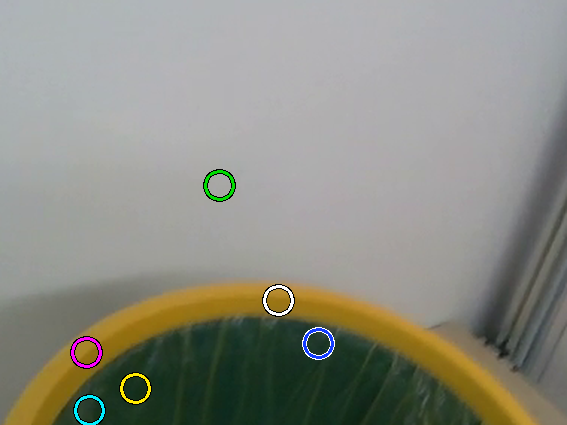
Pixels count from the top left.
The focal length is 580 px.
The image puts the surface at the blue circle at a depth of 38.9 centimeters.
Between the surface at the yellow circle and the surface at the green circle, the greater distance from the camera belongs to the surface at the green circle.
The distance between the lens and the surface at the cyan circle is 31.1 centimeters.
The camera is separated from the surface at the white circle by 38.2 centimeters.
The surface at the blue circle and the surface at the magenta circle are 15.3 centimeters apart.
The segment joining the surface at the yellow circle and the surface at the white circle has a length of 10.5 centimeters.
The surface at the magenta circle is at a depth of 30.9 centimeters.
